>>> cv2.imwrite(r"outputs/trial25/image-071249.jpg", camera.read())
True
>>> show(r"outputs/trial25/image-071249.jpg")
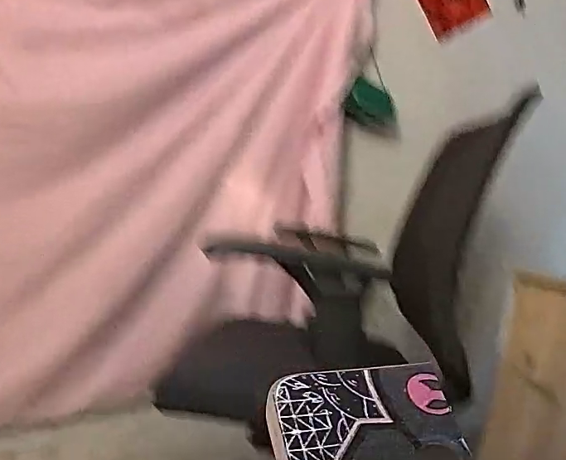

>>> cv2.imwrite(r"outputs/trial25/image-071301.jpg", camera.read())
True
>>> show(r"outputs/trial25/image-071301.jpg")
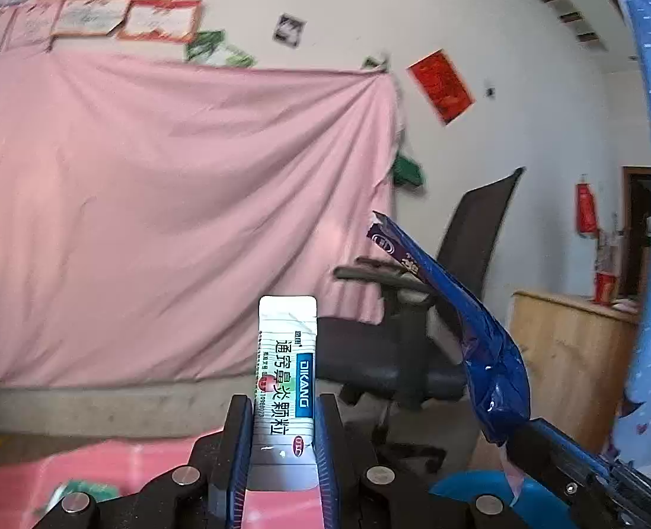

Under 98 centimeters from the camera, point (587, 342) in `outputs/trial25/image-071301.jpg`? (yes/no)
Yes
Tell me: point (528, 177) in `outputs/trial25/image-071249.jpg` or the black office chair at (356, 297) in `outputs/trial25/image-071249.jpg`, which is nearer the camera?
The black office chair at (356, 297) in `outputs/trial25/image-071249.jpg`
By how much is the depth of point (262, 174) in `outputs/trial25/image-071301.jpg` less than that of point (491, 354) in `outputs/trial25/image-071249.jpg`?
53 centimeters
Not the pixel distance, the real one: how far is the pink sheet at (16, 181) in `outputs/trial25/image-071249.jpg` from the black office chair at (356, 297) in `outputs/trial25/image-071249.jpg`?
About 80 centimeters
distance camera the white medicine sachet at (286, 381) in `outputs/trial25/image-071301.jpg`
About 12 centimeters
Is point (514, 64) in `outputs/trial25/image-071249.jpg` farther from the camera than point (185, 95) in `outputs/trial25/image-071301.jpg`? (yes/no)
Yes
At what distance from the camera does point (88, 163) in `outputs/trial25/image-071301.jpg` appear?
About 93 centimeters
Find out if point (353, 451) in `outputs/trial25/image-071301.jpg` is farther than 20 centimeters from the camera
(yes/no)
No
